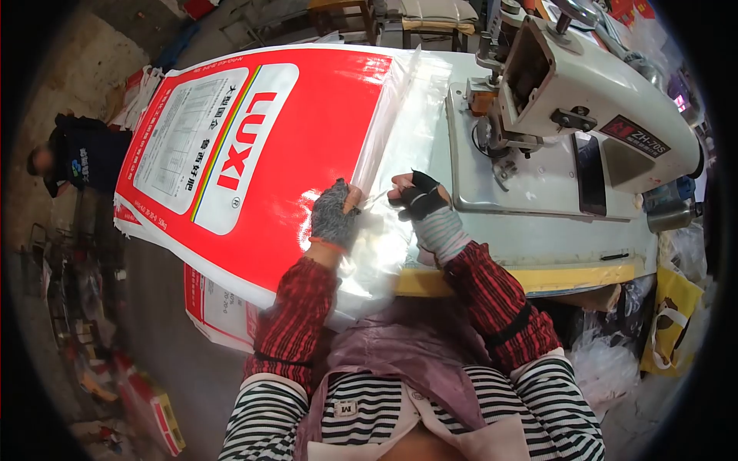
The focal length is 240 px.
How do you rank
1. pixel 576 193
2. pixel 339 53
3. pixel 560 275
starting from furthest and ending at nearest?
1. pixel 339 53
2. pixel 560 275
3. pixel 576 193

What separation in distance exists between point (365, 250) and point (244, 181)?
0.885ft

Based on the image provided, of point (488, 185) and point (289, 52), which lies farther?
point (289, 52)

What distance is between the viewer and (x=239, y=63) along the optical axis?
0.476m

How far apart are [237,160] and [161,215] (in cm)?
28.5

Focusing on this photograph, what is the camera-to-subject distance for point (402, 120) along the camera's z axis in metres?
0.411

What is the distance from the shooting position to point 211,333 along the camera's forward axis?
35.91 inches

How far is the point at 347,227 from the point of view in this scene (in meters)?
0.344

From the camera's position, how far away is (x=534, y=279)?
1.116ft

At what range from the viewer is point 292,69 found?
43.2 centimetres

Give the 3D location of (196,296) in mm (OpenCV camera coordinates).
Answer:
(-852, 373, 940)

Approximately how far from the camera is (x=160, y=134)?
1.738 feet

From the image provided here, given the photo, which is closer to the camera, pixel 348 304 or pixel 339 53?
pixel 348 304

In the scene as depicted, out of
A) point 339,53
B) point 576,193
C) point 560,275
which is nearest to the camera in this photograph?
point 576,193

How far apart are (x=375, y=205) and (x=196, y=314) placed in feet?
3.785

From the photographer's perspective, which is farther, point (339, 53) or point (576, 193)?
point (339, 53)

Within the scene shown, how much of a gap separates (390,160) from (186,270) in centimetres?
118.2

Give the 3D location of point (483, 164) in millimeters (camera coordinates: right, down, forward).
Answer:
(192, -94, 337)

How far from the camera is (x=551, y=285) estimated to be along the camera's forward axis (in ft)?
1.084

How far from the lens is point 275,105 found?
0.425 meters

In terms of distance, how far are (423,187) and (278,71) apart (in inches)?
16.76

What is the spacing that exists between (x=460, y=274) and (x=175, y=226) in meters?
0.593

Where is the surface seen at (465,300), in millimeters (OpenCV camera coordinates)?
(139, 106, 289)
